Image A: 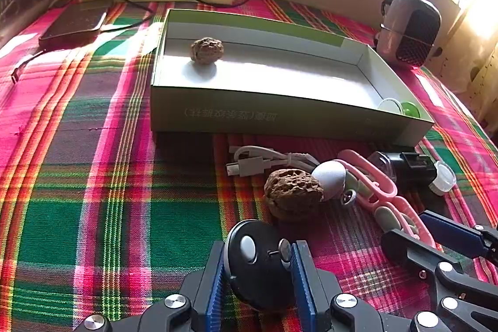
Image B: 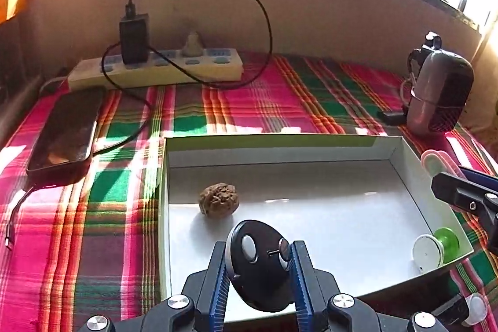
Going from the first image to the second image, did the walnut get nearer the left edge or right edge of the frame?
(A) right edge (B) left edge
(B) left edge
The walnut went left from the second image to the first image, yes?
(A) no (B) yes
(A) no
